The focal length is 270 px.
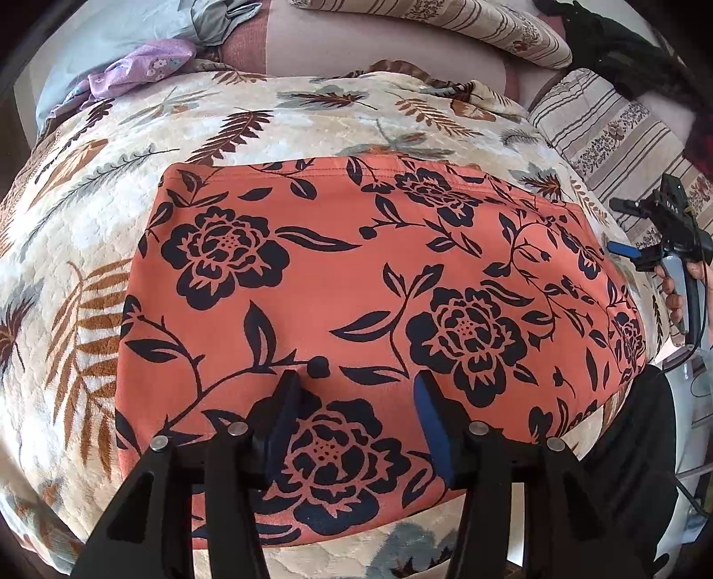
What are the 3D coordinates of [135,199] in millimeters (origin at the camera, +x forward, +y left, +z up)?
(180, 207, 100)

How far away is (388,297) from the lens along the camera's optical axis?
0.148 meters

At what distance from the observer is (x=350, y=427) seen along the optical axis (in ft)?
0.365

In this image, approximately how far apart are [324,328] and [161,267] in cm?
10.2

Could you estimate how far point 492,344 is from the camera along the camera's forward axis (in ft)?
0.464

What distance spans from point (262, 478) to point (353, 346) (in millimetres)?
78

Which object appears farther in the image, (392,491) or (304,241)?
(304,241)

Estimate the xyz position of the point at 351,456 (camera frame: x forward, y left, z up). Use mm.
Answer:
(105, 2, -64)

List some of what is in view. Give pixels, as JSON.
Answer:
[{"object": "leaf-patterned blanket", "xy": [89, 250]}]

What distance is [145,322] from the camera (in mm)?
108

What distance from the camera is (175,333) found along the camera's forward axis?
0.111 meters

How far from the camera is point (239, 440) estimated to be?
68 mm

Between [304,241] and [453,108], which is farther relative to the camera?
[453,108]

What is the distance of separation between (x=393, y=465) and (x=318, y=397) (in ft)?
0.149

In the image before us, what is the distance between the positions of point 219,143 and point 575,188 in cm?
62.6

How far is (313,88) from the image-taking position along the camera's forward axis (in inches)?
13.89

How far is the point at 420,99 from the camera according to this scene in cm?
40.6

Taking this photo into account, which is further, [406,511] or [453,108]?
[453,108]
